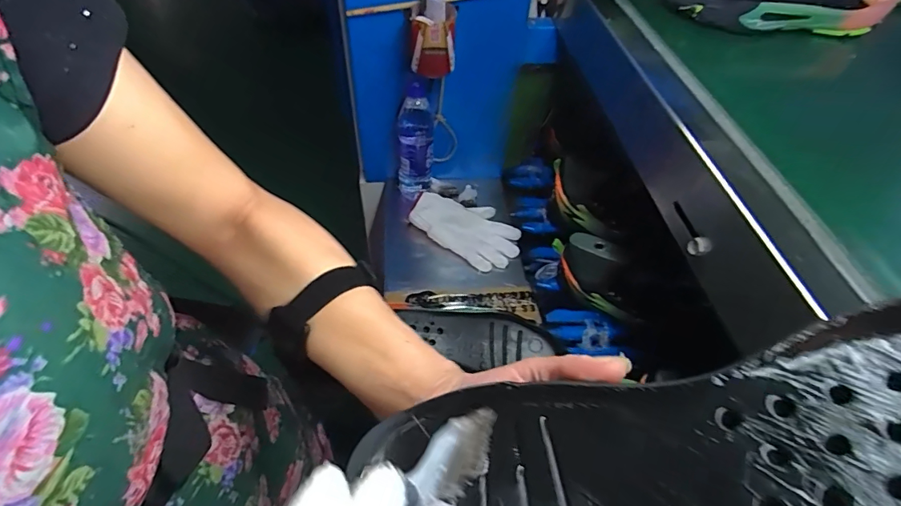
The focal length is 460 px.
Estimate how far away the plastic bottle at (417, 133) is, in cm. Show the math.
Edge pixels: (413, 81), (413, 200)
True size ≈ 21.4 cm
Apparent size = 200 - 81 = 119 px
Distance = focal length × true size / apparent size = 460 × 21.4 / 119 = 82.7 cm
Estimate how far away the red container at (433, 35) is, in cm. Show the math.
Edge pixels: (433, 0), (432, 79)
True size ≈ 11.9 cm
Apparent size = √((433 - 432)² + (79 - 0)²) = 79 px
Distance = focal length × true size / apparent size = 460 × 11.9 / 79 = 69.3 cm
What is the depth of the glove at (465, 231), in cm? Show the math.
Edge pixels: (420, 196), (514, 258)
True size ≈ 20.2 cm
Apparent size = √((514 - 420)² + (258 - 196)²) = 113 px
Distance = focal length × true size / apparent size = 460 × 20.2 / 113 = 82.2 cm
